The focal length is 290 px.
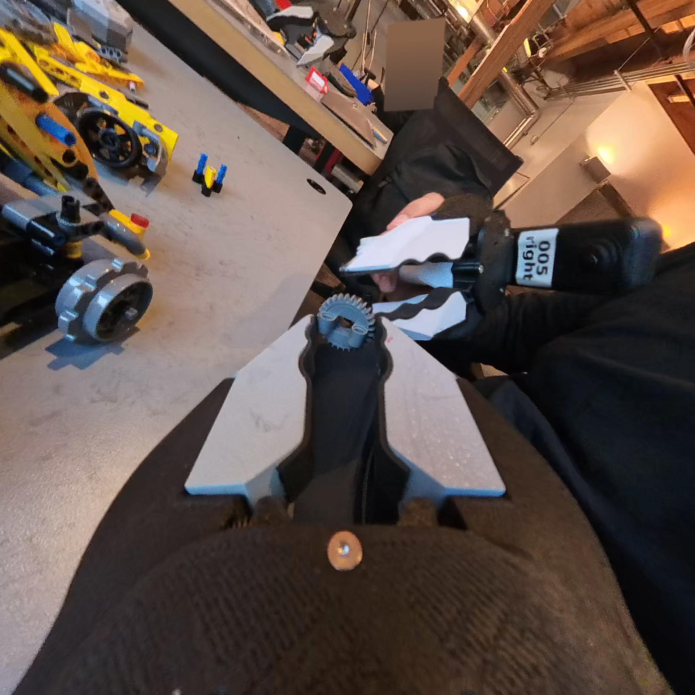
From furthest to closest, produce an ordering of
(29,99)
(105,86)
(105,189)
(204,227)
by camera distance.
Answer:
(105,86) > (204,227) > (105,189) > (29,99)

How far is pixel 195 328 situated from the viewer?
0.162 meters

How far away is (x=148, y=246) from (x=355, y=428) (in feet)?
0.782

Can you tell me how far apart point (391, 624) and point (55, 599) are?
99mm

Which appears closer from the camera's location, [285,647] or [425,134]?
[285,647]

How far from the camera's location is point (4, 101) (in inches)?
3.46

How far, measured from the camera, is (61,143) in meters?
0.105

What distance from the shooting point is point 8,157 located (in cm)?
12.9

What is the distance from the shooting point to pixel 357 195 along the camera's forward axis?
37.37 inches

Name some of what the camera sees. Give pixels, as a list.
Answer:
- half-built yellow toy-brick vehicle (75,113)

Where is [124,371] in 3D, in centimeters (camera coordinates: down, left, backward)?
(1.0, 9.7, -12.6)

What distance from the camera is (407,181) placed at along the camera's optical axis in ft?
2.960

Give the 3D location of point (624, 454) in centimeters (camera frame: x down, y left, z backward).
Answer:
(6.7, -17.3, -18.1)

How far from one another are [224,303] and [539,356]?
29.6 centimetres

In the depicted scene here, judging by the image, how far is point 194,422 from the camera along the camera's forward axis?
0.256 ft

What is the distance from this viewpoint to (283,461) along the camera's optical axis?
68mm

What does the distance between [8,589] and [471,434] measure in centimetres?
12.8

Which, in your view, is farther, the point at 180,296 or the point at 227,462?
the point at 180,296
